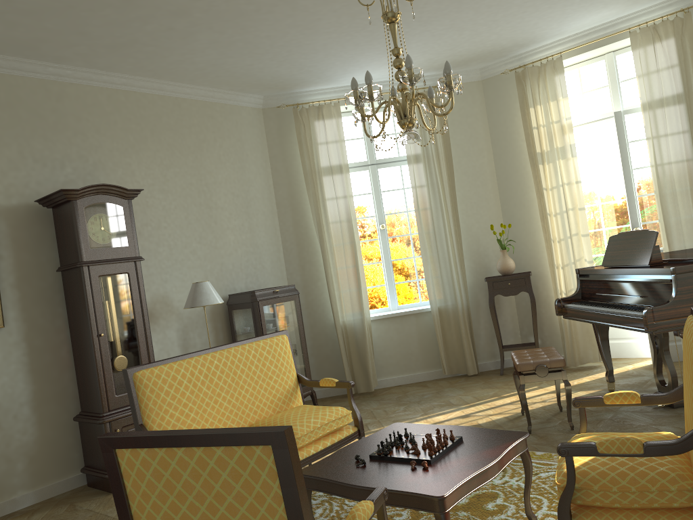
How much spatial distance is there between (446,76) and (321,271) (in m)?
4.19

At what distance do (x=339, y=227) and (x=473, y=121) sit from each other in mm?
2105

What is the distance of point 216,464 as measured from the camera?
1712mm

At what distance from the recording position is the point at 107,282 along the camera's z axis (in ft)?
16.2

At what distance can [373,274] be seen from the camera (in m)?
7.49

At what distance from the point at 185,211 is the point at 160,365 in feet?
9.08

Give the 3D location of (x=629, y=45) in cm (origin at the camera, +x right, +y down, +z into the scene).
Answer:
(306, -232, 649)

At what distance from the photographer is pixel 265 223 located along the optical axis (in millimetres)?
6947

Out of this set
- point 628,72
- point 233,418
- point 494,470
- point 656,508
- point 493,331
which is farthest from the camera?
point 493,331

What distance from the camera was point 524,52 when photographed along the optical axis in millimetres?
6821

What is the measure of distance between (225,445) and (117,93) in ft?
16.2

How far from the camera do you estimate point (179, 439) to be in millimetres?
1733

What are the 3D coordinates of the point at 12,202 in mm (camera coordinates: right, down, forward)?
(-2730, -467, 4905)

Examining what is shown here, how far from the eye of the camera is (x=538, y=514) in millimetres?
3253

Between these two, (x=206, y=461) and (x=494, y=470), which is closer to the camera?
(x=206, y=461)

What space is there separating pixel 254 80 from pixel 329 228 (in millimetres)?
1831

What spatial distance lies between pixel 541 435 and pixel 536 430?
15 cm

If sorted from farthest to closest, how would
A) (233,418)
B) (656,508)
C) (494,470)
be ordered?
(233,418), (494,470), (656,508)

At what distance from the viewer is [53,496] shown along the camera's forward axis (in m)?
4.85

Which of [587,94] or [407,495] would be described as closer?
[407,495]

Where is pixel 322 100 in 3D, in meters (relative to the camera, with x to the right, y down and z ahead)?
(-0.28, -1.86, 6.99)

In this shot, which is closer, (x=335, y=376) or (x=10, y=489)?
(x=10, y=489)

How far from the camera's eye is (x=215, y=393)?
3864mm
